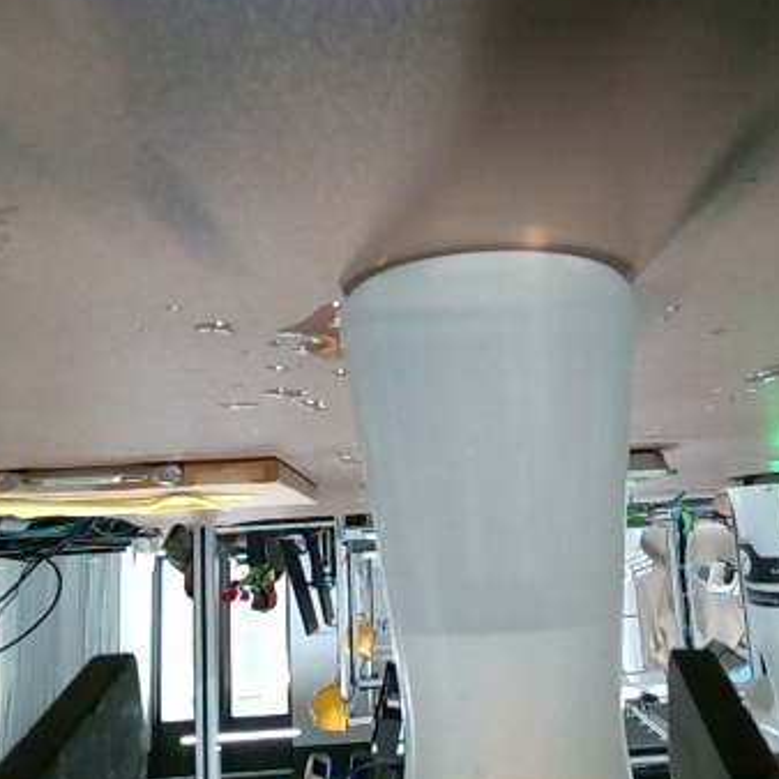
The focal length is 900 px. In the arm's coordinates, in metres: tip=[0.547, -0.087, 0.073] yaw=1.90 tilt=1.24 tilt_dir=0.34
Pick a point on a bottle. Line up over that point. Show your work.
Bottle: at (485, 469)
Going straight down, the gripper lands at: (393, 239)
Gap right in the picture: about 0.016 m
Gap up in the picture: about -0.012 m
Picture right, in the arm's axes = (cos(yaw), sin(yaw)) = (cos(1.90), sin(1.90)) = (-0.323, 0.946)
Picture up, in the arm's axes = (-sin(yaw), cos(yaw)) = (-0.946, -0.323)
Move = gap right * picture right + gap up * picture up = 0.016 * (-0.323, 0.946) + (-0.012) * (-0.946, -0.323) = (0.006, 0.019) m
New position = tip + move = (0.547, -0.087) + (0.006, 0.019) = (0.553, -0.068) m
Length of the move = sqrt(0.006^2 + 0.019^2) = 0.01992 m
Lined up to begin with (within 0.02 m)? 0.01992 < 0.02, so yes
